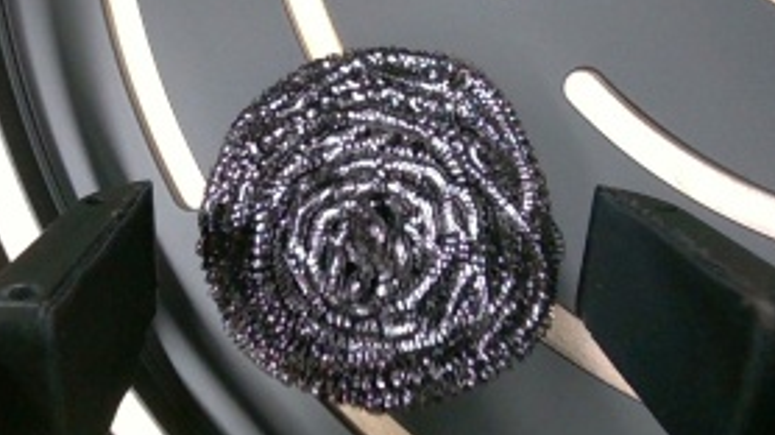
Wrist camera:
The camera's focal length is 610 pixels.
* **the round steel-wool scourer at (383, 227) breadth:** 5.6 cm.
